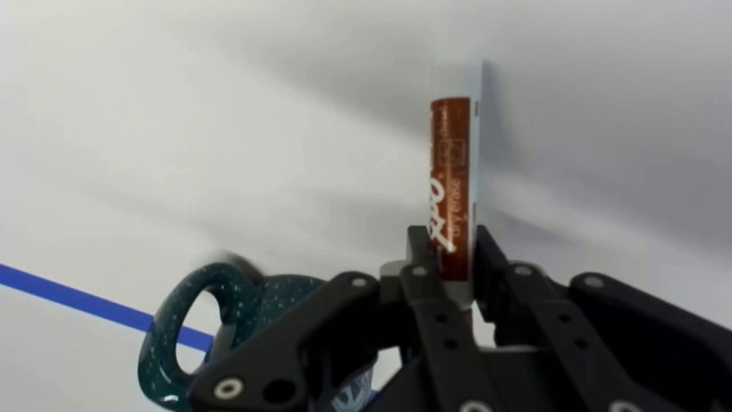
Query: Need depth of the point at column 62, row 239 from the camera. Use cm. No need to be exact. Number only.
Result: 26
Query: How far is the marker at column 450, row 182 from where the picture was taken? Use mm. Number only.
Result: 147
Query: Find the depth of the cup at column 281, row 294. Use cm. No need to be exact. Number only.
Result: 23
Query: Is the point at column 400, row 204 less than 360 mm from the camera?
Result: yep
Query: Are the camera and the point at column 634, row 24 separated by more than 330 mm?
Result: nope
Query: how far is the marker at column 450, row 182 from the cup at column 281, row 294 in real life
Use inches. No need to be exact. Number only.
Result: 5
